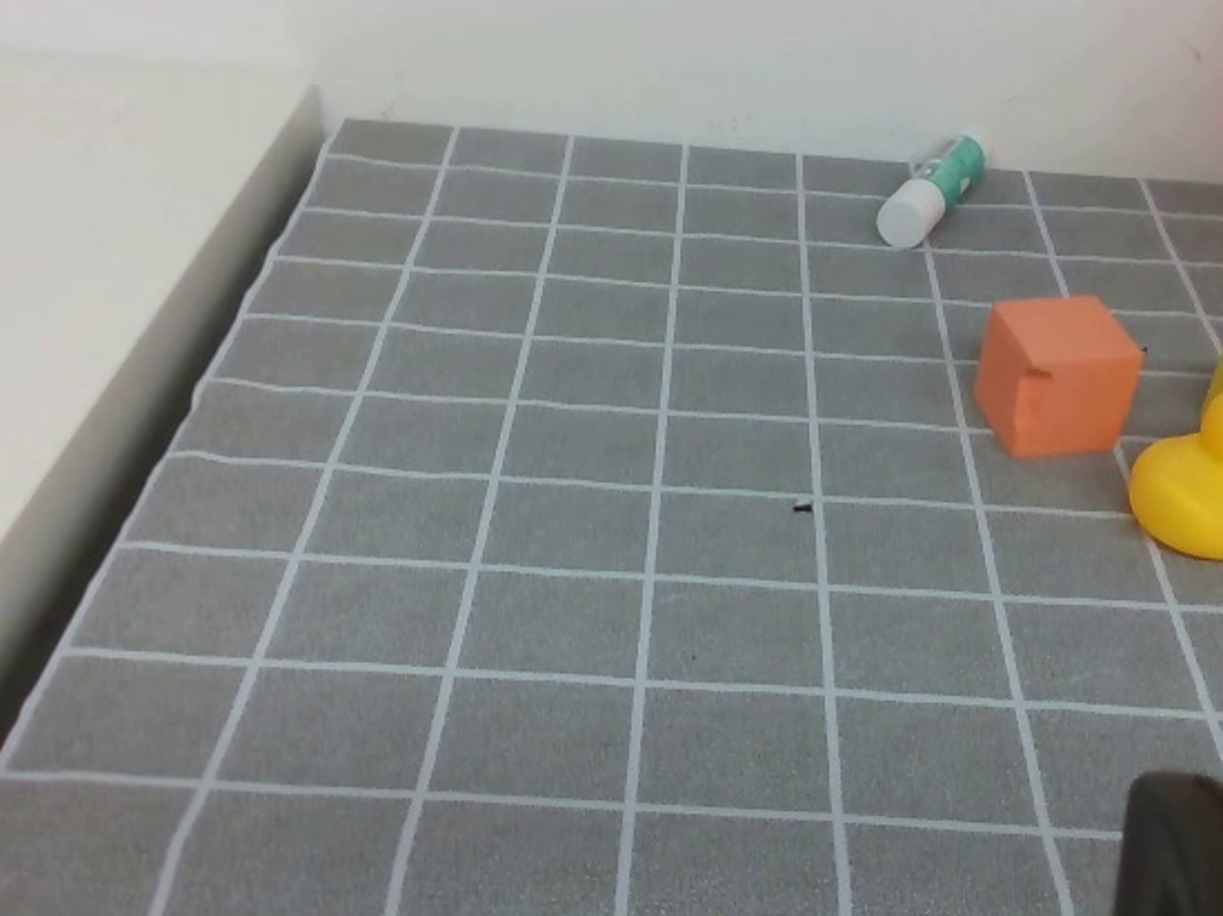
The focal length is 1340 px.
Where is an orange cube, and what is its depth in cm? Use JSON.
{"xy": [1059, 365], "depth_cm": 45.2}
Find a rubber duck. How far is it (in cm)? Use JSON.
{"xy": [1212, 490], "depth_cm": 42.3}
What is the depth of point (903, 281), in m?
0.56
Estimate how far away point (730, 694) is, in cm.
37.4
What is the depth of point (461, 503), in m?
0.43
